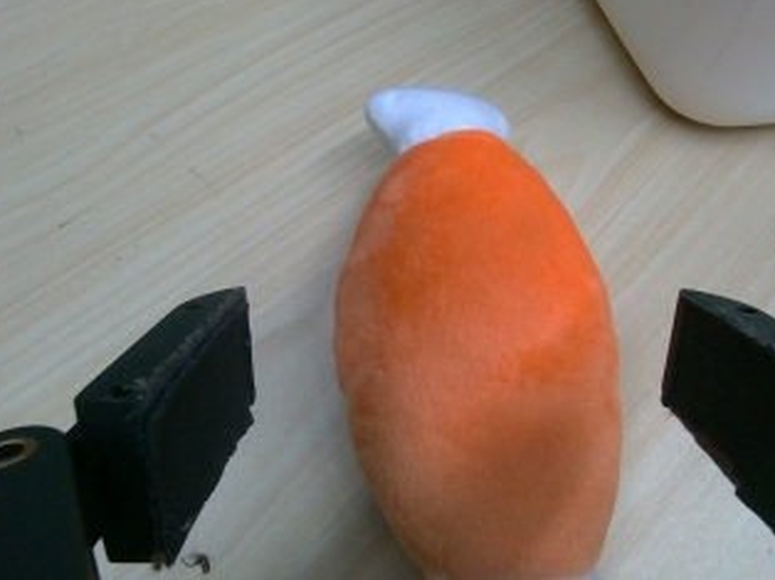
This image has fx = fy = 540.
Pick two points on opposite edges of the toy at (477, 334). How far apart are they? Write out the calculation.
Physical span ≈ 7.2 cm
Endpoints: (336, 334), (615, 334)
Span in pixels = 615 − 336 = 279 px
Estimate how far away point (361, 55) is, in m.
0.244
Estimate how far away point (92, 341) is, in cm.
17.1
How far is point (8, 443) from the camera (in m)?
0.061
